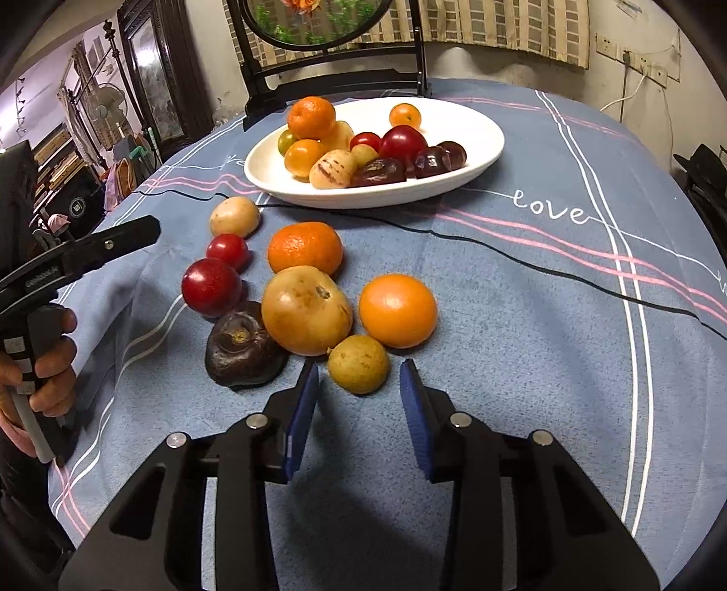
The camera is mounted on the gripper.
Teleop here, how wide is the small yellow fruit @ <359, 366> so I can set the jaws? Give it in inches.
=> 1.0 in
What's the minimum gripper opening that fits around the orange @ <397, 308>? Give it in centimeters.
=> 3.5 cm
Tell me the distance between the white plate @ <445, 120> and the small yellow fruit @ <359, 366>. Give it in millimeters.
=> 296 mm
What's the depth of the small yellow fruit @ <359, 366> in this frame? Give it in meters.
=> 0.113 m
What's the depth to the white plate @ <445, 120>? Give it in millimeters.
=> 266 mm
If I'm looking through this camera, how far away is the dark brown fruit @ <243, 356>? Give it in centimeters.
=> 12.4 cm
